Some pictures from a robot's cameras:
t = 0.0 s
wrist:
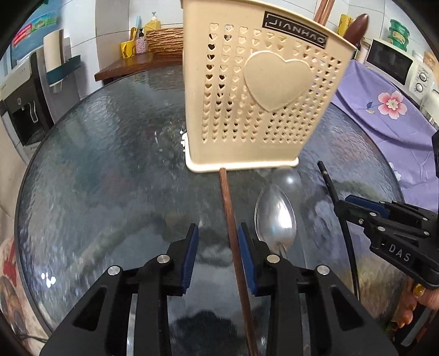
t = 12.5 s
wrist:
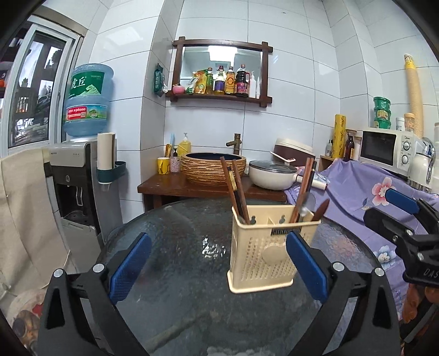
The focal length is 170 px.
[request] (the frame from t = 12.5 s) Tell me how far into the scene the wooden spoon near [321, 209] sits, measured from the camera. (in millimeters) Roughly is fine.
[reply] Approximately 229 millimeters.
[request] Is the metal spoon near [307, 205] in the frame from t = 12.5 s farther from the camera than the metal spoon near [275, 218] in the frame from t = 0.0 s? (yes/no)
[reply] Yes.
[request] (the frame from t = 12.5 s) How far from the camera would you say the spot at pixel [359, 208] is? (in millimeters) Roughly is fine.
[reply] Approximately 644 millimeters.
